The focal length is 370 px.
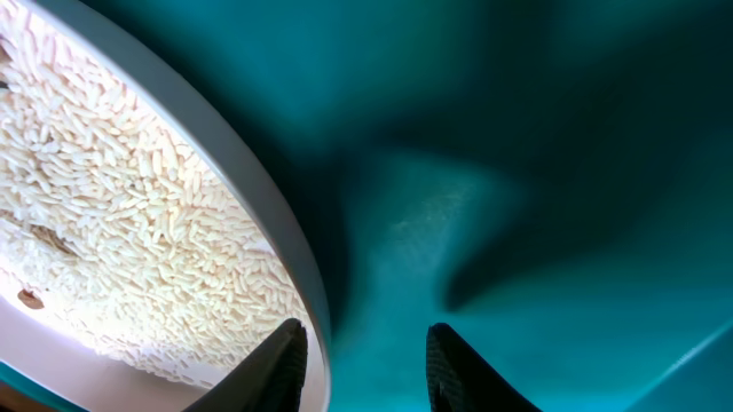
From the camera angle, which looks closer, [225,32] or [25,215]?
[225,32]

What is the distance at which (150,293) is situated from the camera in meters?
0.12

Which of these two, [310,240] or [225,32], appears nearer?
[225,32]

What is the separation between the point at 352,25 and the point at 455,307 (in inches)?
2.84

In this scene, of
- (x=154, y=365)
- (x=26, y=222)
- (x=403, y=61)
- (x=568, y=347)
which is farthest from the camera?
(x=154, y=365)

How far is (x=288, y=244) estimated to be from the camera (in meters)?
0.08

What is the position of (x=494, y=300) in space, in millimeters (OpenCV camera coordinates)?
(32, 24, 94)

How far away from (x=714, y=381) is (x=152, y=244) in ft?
0.48

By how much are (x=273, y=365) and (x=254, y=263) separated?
3.9cm

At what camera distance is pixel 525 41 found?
6.1cm

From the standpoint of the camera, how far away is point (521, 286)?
0.09m

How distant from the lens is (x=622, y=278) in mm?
80

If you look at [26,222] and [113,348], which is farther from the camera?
[113,348]

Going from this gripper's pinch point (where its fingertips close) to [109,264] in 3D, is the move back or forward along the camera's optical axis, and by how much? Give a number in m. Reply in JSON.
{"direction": "forward", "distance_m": 0.023}

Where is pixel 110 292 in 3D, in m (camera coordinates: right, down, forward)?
(-0.091, 0.030, 0.129)

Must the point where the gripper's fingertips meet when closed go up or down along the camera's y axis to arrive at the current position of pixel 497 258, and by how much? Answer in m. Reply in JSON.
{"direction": "up", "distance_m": 0.022}

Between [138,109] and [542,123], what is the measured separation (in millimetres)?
85

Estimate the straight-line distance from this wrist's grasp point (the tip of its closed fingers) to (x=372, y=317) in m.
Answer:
0.01

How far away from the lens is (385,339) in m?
0.12

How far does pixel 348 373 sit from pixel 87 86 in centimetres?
11.4

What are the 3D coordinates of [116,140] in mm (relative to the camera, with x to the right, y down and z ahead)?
(-61, -16, 88)

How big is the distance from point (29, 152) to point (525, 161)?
0.12m

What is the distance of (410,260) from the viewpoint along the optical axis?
9.4cm

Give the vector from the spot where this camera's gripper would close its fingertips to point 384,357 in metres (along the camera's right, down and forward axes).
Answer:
(0.006, 0.015, 0.025)

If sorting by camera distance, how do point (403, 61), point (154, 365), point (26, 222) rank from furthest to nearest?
point (154, 365), point (26, 222), point (403, 61)

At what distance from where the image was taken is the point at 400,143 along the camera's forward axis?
0.08 metres

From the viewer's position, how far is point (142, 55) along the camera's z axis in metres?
0.07
